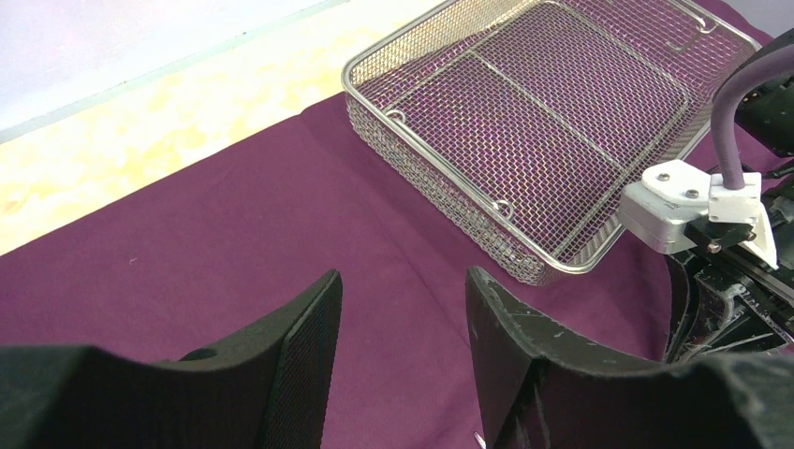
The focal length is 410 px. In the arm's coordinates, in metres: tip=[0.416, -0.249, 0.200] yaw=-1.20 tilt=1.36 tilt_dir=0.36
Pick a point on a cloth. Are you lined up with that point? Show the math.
Cloth: pixel (150, 278)
Going straight down, the gripper lands at: (387, 359)
Offset right in the image ≈ -0.187 m
Offset up in the image ≈ 0.055 m
Image right, in the arm's axes = (cos(yaw), sin(yaw)) = (cos(-1.20), sin(-1.20)) = (0.362, -0.932)
Image up, in the arm's axes = (-sin(yaw), cos(yaw)) = (0.932, 0.362)
Move = offset right × image right + offset up × image up = -0.187 × (0.362, -0.932) + 0.055 × (0.932, 0.362) = (-0.016, 0.194) m
New position = tip + move = (0.416, -0.249) + (-0.016, 0.194) = (0.400, -0.055) m
Length of the move = √((-0.016)² + 0.194²) = 0.195 m
Lined up (within 0.02 m)? 0.195 ≥ 0.02, so no
